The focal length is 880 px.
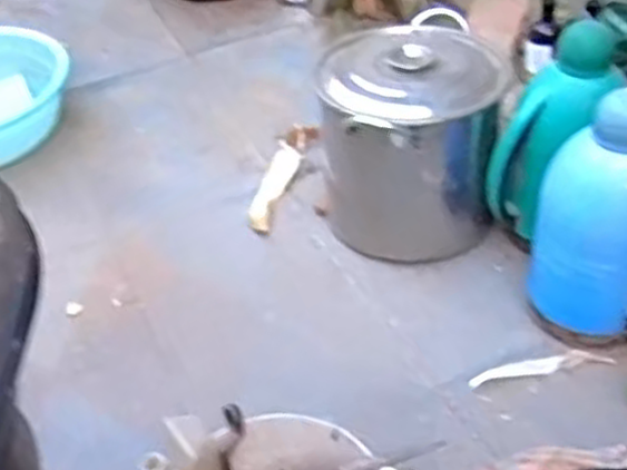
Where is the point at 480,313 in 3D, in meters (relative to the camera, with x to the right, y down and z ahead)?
(0.238, 0.112, 1.267)

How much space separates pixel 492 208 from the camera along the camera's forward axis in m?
1.323

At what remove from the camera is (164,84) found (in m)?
1.792

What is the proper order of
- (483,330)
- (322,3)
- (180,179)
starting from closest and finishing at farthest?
(483,330) → (180,179) → (322,3)

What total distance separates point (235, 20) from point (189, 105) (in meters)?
0.435

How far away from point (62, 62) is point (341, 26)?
65.2 cm

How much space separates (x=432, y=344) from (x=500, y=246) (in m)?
0.218

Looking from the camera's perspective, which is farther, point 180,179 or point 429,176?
point 180,179

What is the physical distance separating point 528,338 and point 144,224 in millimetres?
661

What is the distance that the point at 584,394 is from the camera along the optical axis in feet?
3.677

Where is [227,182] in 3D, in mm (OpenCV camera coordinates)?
(-153, -94, 1554)

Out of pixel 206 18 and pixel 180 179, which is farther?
pixel 206 18

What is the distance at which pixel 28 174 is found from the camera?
5.370ft

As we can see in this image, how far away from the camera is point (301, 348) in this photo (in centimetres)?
121.6

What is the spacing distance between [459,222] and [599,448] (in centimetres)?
39.6

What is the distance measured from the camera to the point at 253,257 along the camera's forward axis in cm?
139.3

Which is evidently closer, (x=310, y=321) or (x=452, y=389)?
(x=452, y=389)

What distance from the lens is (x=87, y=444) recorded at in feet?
3.689

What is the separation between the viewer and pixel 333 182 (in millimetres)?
1386

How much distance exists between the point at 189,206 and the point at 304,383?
48.1 cm

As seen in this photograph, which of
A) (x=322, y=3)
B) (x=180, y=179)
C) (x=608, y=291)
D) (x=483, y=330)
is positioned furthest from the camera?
(x=322, y=3)

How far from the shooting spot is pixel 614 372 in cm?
114.8

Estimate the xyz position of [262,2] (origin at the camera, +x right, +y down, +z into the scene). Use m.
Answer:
(-0.130, -0.586, 2.198)
